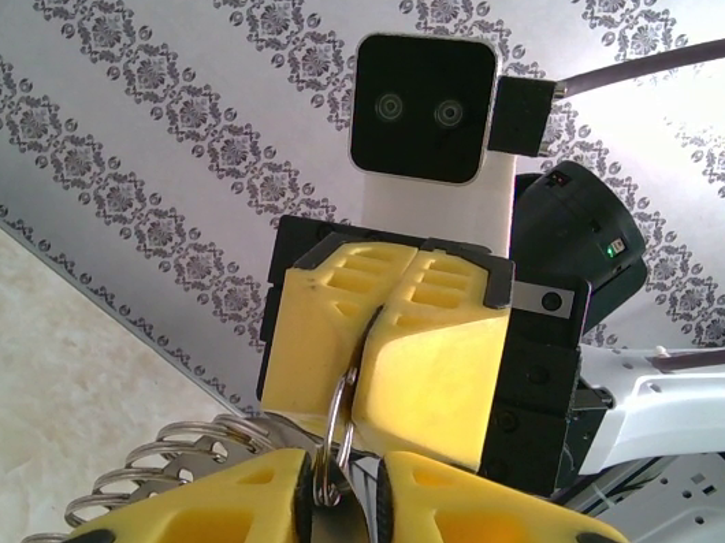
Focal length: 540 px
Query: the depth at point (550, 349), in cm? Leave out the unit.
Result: 16.5
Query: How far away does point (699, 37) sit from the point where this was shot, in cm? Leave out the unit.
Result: 60.1
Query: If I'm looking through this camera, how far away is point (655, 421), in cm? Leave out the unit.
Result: 29.6
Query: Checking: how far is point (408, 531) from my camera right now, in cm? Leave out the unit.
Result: 6.5
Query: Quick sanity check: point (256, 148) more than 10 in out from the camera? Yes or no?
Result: Yes.
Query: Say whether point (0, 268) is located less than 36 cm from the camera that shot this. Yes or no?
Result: No.
